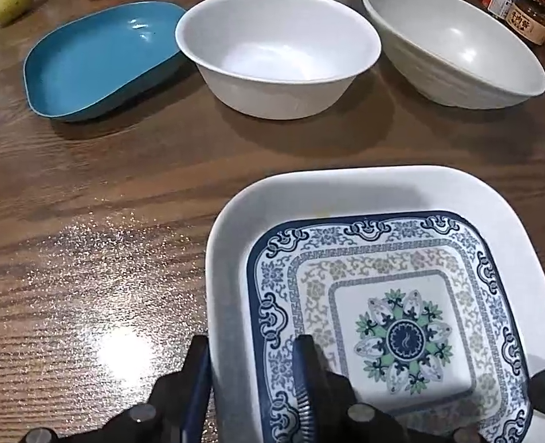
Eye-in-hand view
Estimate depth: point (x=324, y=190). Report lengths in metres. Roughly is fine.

It's roughly 0.16 metres from the lens.

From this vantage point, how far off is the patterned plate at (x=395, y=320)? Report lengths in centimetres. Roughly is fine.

That's 13 centimetres.

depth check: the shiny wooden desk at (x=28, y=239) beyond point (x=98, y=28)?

no

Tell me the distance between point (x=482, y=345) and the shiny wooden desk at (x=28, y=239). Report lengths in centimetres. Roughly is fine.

Just about 23 centimetres.

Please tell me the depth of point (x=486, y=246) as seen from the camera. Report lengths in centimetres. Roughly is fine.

15 centimetres from the camera.

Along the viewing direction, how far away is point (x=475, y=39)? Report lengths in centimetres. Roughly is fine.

It's about 23 centimetres away.

